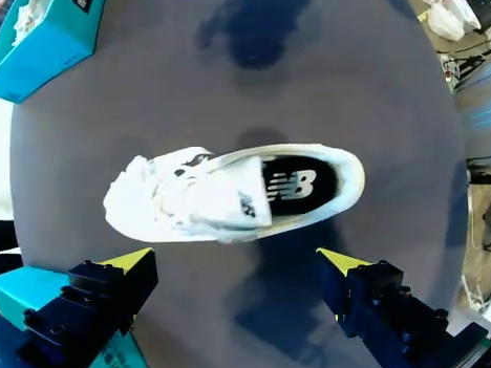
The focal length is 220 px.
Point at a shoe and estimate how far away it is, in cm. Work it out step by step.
Location: (186, 195)
Opposite edges: (233, 152), (236, 241)
Size in pixels = √((236 - 233)² + (241 - 152)²) = 89 px
Actual size ≈ 7.4 cm
Depth = focal length · actual size / size in pixels = 220 · 7.4 / 89 = 18.3 cm
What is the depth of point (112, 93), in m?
0.303
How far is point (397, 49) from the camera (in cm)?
25.8
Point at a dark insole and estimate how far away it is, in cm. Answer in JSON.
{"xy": [302, 184], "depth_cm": 22.6}
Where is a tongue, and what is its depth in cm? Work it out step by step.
Location: (230, 197)
Opposite edges: (221, 168), (232, 227)
Size in pixels = √((232 - 221)² + (227 - 168)²) = 60 px
Actual size ≈ 5.0 cm
Depth = focal length · actual size / size in pixels = 220 · 5.0 / 60 = 18.3 cm
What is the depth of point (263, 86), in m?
0.279
